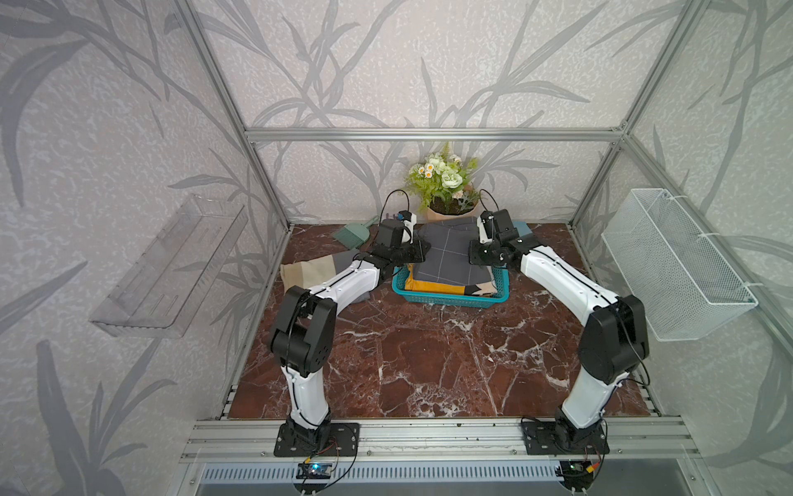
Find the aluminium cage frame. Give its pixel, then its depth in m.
(782, 315), 0.558 m
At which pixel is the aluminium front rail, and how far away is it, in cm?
(205, 439), 76.8 cm
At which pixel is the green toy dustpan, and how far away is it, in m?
(352, 236), 1.187 m
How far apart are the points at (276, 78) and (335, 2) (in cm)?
26.0
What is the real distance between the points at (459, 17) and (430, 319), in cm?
83.0
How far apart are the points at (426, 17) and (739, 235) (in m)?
0.86
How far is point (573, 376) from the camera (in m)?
0.86
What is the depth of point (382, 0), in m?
0.73
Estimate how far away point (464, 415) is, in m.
0.79
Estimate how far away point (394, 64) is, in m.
0.83
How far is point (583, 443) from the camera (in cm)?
69.2
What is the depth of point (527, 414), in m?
0.79
